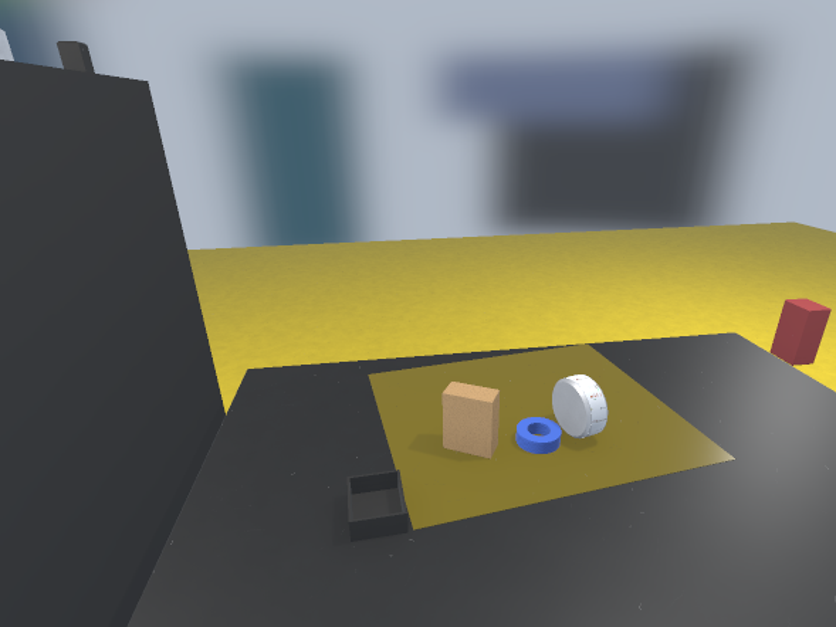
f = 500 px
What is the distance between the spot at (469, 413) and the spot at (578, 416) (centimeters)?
15.1 cm
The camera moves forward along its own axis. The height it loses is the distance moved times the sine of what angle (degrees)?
21 degrees
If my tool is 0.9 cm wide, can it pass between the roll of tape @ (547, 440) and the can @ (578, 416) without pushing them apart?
yes
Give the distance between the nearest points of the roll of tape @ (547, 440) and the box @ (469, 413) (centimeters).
2.7 cm
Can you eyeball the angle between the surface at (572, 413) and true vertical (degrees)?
0 degrees
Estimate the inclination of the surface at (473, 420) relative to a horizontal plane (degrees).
90 degrees
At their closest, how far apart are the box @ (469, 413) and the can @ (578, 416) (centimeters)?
9.9 cm
